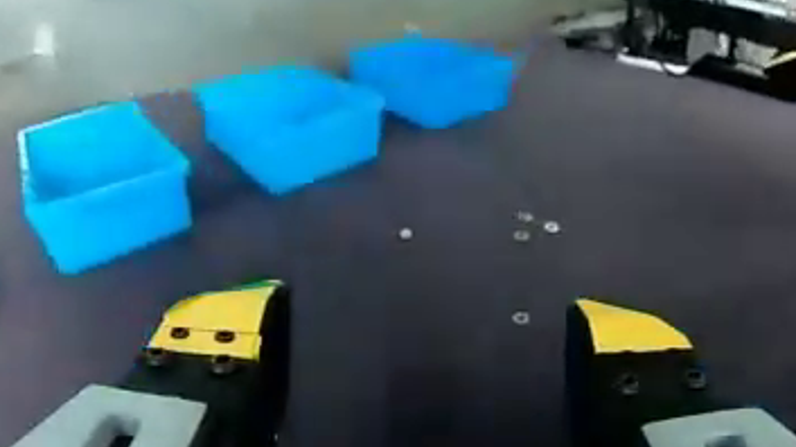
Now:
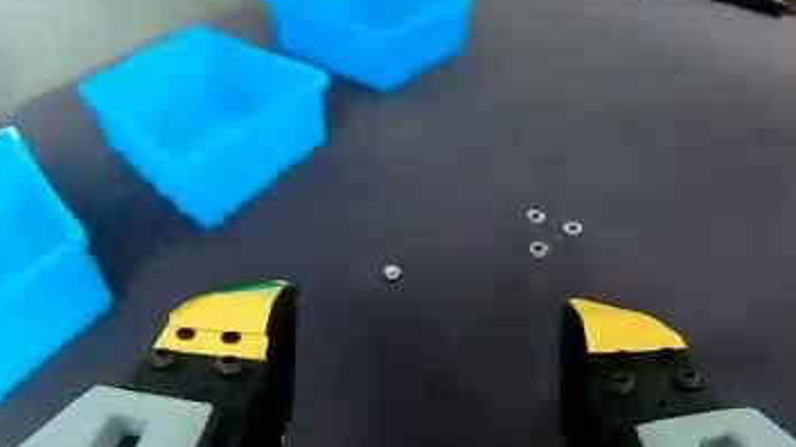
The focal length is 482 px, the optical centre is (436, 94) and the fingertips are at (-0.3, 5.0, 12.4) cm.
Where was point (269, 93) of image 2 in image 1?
[337, 106]
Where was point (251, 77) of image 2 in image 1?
[324, 98]
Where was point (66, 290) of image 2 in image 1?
[158, 204]
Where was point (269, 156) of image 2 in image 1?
[332, 153]
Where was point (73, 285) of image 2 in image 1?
[164, 203]
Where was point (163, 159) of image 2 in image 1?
[248, 139]
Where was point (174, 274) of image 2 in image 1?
[244, 222]
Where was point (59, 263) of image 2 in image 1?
[160, 181]
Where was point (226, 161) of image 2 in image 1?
[299, 147]
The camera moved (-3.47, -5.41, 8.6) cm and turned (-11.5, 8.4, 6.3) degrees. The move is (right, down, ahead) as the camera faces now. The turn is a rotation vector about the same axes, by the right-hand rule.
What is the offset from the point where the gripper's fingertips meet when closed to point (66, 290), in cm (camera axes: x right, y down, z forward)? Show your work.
Same point in image 1: (158, 204)
Lens distortion: too large to triangulate
Depth ~ 16.9 cm
Right of the camera ~ -18.2 cm
Down from the camera ~ 9.6 cm
From the fingertips = (right, down, depth) - fingertips = (-18.2, 9.6, 16.9) - (-0.3, 5.0, 12.4) = (-17.9, 4.6, 4.5) cm
Between the fingers? no
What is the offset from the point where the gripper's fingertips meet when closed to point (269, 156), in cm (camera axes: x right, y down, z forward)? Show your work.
Same point in image 1: (332, 153)
Lens distortion: small
With the camera's turn undone = (332, 153) rotated by (11.5, -8.4, -6.3) degrees = (258, 72)
Disparity in y = 72 - 156 = -84 px
Pixels from centre = 72 - 94 = -22 px
Depth = (focal length * move down - pixels from centre * move ahead) / disparity = (482 * (-5.41) - (-22) * 8.6) / (-84) = (-2607.62 - (-189.2)) / (-84) = -2418.42 / (-84) = 28.8 cm
Right of the camera ~ -10.5 cm
Down from the camera ~ 3.9 cm
From the fingertips = (right, down, depth) - fingertips = (-10.5, 3.9, 28.8) - (-0.3, 5.0, 12.4) = (-10.2, -1.1, 16.4) cm
Between the fingers? no
